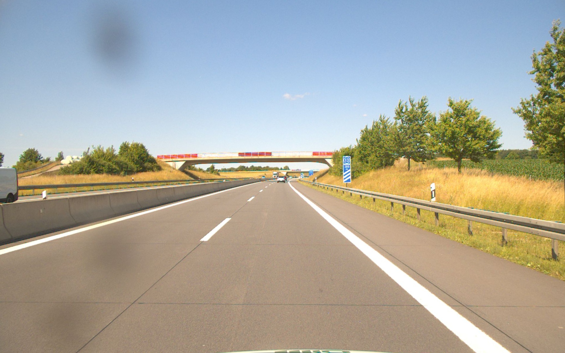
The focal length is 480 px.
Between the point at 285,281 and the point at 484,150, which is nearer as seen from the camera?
the point at 285,281

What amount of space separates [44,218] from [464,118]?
1133 inches

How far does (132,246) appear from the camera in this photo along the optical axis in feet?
33.1

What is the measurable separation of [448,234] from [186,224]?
774cm

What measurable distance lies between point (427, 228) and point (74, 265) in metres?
10.00

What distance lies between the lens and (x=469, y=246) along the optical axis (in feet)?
34.6

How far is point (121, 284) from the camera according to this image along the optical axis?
661 cm

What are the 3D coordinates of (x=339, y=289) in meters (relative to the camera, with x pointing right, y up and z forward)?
(0.71, -1.49, 6.41)

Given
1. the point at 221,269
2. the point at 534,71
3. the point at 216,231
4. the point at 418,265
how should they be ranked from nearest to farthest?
1. the point at 221,269
2. the point at 418,265
3. the point at 216,231
4. the point at 534,71

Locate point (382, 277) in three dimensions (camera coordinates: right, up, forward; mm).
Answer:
(1464, -1515, 7280)

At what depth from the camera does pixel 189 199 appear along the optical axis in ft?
96.4

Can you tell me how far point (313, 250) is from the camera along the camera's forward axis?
9.74 meters

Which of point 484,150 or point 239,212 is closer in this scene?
point 239,212

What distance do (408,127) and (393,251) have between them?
41.3 metres

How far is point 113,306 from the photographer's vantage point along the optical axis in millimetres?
5439

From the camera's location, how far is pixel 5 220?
10990mm

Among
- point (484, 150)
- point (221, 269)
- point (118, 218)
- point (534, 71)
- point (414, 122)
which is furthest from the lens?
point (414, 122)

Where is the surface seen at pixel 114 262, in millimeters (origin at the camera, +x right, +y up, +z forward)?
(-3011, -1476, 8274)

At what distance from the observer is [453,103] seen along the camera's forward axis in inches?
1414

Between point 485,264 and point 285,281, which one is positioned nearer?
point 285,281

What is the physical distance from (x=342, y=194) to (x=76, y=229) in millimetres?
24304

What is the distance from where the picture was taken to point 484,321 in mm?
5142

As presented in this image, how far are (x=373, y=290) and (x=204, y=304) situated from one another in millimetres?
2247
